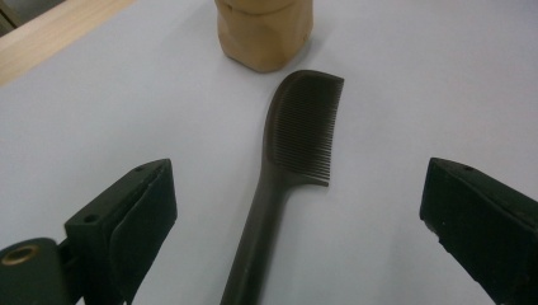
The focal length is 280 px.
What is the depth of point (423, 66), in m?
0.248
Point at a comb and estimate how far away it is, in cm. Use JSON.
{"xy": [298, 136], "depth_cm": 20.1}
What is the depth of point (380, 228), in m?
0.176
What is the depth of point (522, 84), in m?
0.240
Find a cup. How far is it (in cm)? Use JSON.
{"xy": [263, 32], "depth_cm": 20.1}
